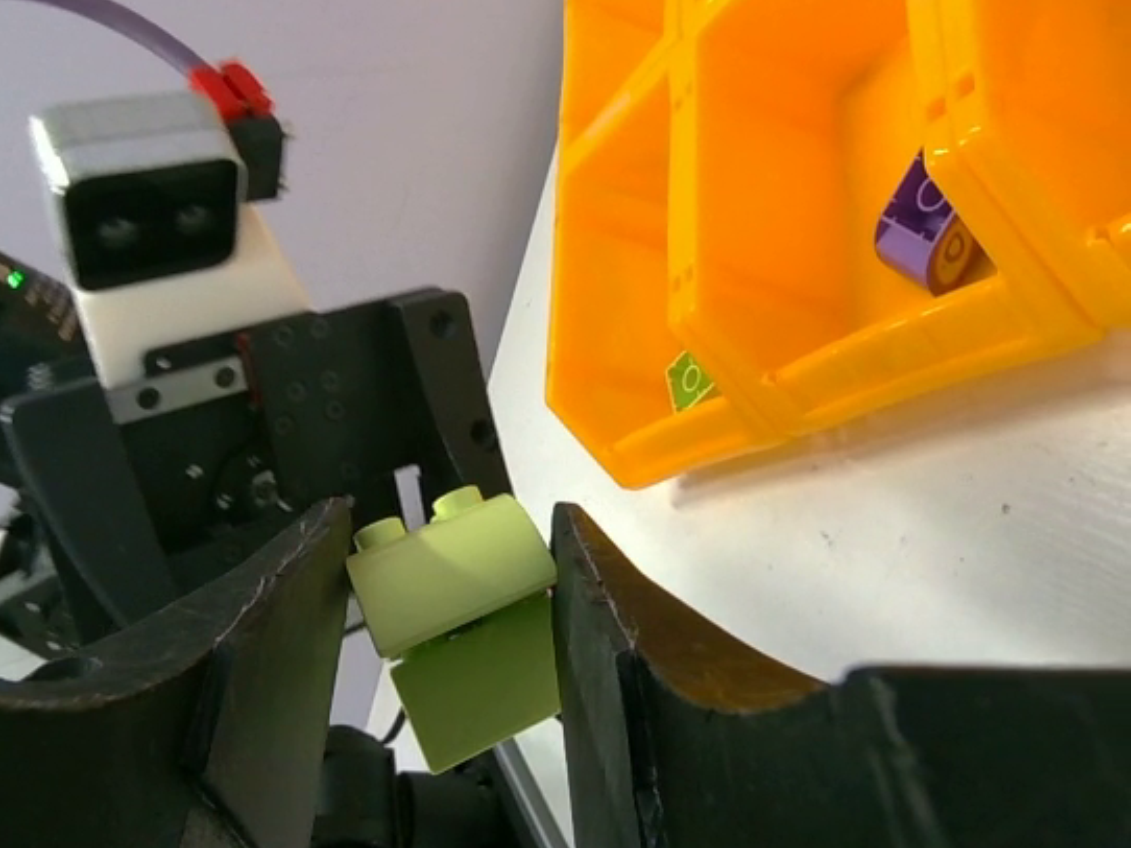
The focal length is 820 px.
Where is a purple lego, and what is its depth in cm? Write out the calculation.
Position in the image: (925, 241)
Opposite edges: (891, 200), (977, 255)
Size in pixels = √((977 − 891)² + (255 − 200)²) = 102 px
Actual size ≈ 3.5 cm
Distance = focal length × actual size ÷ size in pixels = 820 × 3.5 ÷ 102 = 28.1 cm
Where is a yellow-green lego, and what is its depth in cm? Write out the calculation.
Position in the image: (424, 581)
Opposite edges: (360, 602), (532, 522)
Size in pixels = √((532 − 360)² + (602 − 522)²) = 190 px
Actual size ≈ 3.1 cm
Distance = focal length × actual size ÷ size in pixels = 820 × 3.1 ÷ 190 = 13.4 cm
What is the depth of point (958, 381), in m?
0.26
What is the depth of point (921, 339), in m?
0.26
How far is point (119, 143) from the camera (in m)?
0.18
